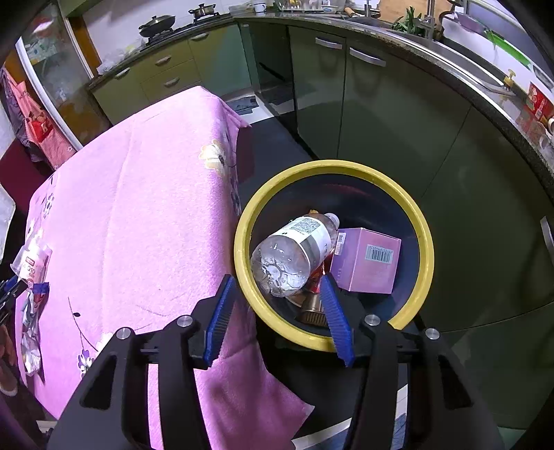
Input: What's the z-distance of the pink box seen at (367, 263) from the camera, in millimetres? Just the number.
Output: 241
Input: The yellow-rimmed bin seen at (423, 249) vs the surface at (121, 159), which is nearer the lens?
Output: yellow-rimmed bin seen at (423, 249)
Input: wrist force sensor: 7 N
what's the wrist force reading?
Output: The wrist force sensor reads 7 N.
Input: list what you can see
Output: A bin with a plastic bottle and a box in it, a cloth-covered table, dark green cabinets, a countertop and black gripper fingers.
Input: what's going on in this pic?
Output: The gripper is over a kitchen floor, looking down at an open round bin with a few items in it, next to a table with a pink cloth.
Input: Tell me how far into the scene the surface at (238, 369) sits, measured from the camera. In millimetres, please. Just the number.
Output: 148
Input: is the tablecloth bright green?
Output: No, it's pink.
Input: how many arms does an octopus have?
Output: An octopus has eight arms.
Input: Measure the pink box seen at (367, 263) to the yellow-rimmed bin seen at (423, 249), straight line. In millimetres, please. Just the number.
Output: 74
